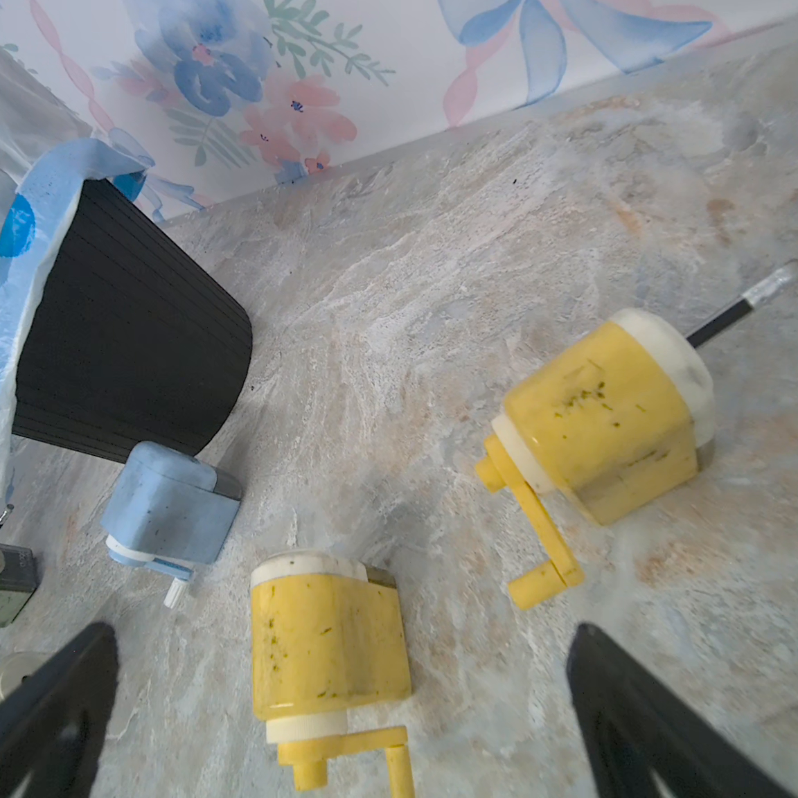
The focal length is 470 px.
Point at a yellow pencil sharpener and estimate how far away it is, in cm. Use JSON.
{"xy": [325, 614], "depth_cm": 20.7}
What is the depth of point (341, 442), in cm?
33.7
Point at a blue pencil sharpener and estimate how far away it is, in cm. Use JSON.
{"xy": [173, 505], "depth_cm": 32.2}
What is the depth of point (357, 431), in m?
0.332
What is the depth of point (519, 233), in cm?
32.0
